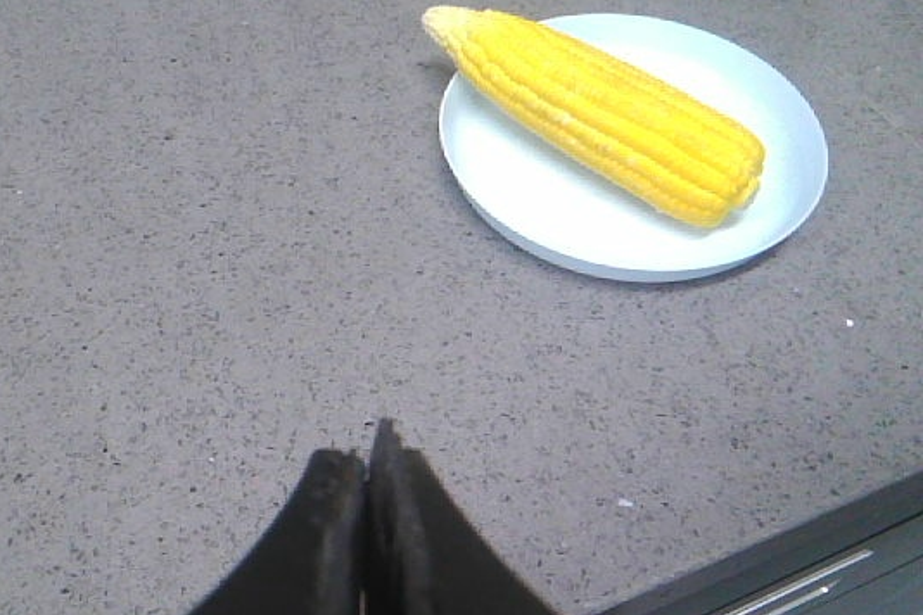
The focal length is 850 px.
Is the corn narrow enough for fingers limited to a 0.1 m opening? Yes
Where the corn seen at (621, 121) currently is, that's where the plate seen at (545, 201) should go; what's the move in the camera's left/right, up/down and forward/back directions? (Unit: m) 0.028 m right, then 0.032 m up, then 0.027 m back
